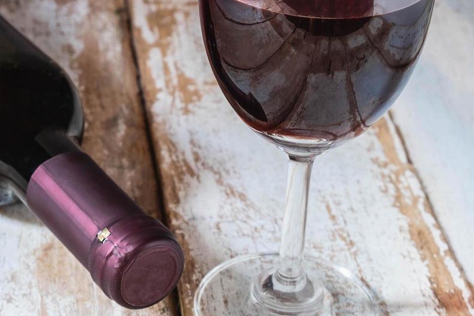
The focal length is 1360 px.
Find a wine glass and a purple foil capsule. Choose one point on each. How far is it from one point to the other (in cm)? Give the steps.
Wine glass: at (310, 56), depth ≈ 42.1 cm
Purple foil capsule: at (106, 229), depth ≈ 43.4 cm
Gap across the image ≈ 8.3 cm
Depth gap = 43.4 - 42.1 = 1.3 cm
Distance = √(gap across the image² + depth gap²) = √(8.3² + 1.3²) = 8.4 cm
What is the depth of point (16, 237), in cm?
53.2
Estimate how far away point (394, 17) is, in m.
0.419
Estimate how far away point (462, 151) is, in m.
0.578
